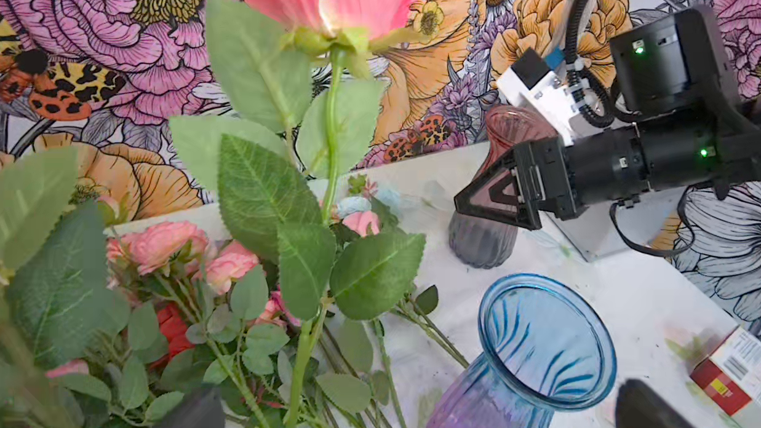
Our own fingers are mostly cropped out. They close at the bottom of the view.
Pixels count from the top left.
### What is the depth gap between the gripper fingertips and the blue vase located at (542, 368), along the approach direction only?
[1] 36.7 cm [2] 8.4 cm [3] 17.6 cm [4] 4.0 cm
3

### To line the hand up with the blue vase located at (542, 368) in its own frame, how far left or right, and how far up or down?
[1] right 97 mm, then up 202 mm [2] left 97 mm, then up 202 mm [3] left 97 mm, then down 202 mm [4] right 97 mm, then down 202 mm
4

